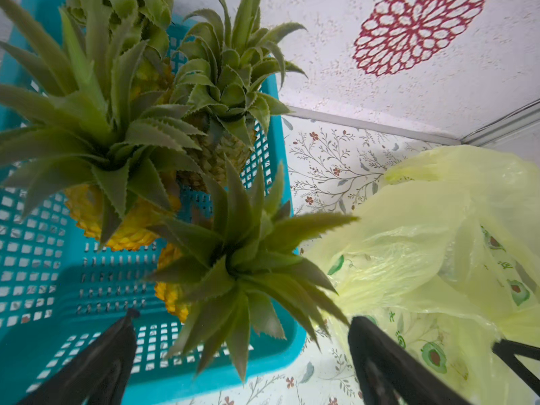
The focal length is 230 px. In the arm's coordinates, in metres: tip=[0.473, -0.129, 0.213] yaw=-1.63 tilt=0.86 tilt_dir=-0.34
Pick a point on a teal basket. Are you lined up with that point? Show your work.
Teal basket: pixel (28, 245)
Where the gripper would land if it went straight down: (198, 302)
Offset right in the picture ≈ -0.156 m
Offset up in the picture ≈ 0.050 m
Picture right, in the arm's axes = (cos(yaw), sin(yaw)) = (cos(-1.63), sin(-1.63)) = (-0.059, -0.998)
Picture up, in the arm's axes = (-sin(yaw), cos(yaw)) = (0.998, -0.059)
Move = offset right × picture right + offset up × picture up = -0.156 × (-0.059, -0.998) + 0.050 × (0.998, -0.059) = (0.059, 0.153) m
New position = tip + move = (0.473, -0.129) + (0.059, 0.153) = (0.532, 0.024) m
Length of the move = √(0.059² + 0.153²) = 0.164 m
Lined up (within 0.02 m)? 0.164 ≥ 0.02, so no
